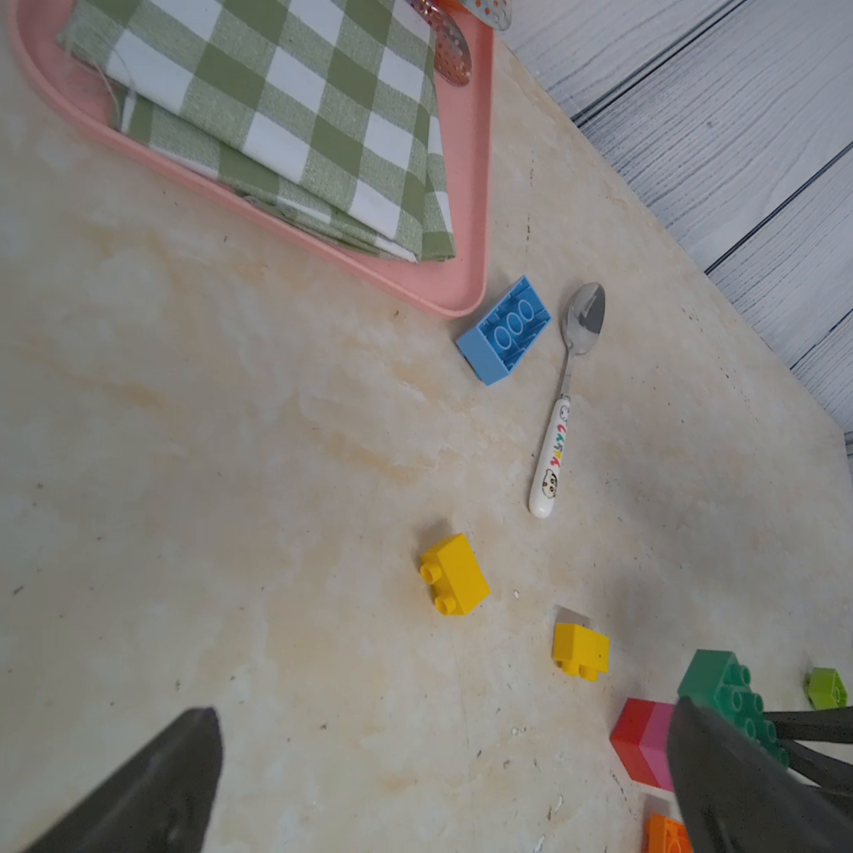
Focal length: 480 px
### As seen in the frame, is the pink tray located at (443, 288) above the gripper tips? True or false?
True

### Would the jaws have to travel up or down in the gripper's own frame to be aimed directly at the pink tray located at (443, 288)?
Up

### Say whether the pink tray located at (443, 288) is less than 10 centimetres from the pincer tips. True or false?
False

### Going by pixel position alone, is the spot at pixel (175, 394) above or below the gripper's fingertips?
Above

